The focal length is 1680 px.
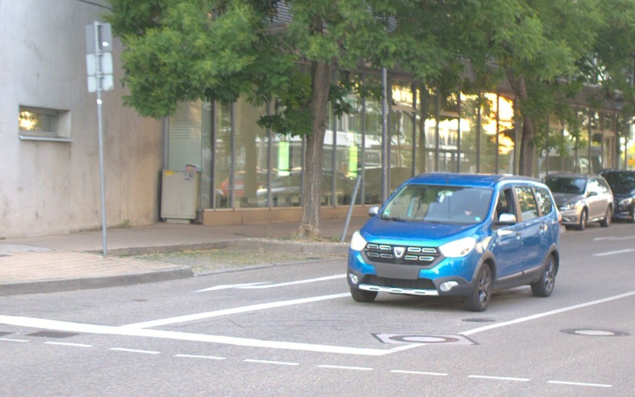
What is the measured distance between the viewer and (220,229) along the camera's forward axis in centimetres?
3531

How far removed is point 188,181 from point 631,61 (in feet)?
49.4

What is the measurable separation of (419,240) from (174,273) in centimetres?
482

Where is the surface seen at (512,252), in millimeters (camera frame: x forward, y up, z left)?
(20922, -660, -2429)

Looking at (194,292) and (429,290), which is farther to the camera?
(194,292)

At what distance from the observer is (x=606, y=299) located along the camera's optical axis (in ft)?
80.6

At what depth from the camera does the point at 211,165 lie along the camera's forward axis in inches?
1424

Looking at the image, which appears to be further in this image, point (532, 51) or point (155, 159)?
point (155, 159)

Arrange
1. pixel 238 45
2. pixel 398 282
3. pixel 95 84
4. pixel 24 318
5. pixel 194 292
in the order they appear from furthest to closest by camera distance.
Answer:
pixel 95 84
pixel 238 45
pixel 194 292
pixel 398 282
pixel 24 318

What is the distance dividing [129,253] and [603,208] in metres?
21.0

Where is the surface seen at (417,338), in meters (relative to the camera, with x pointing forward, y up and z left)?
(17.96, -1.49, -1.07)

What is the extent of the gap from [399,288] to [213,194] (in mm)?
15746

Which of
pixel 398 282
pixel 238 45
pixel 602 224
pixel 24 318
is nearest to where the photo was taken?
pixel 24 318

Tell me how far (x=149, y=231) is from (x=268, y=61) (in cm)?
493

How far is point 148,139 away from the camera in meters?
33.2

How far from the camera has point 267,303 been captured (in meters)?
21.5

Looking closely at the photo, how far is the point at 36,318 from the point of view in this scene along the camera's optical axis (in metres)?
18.4

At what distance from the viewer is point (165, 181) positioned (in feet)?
114

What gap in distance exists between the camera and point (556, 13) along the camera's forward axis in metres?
31.5

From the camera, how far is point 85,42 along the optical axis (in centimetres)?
2950

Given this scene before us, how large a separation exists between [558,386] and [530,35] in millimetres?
16398

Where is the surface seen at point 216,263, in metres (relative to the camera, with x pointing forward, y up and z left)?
(27.52, -1.06, 1.65)

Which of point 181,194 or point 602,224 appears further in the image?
point 602,224
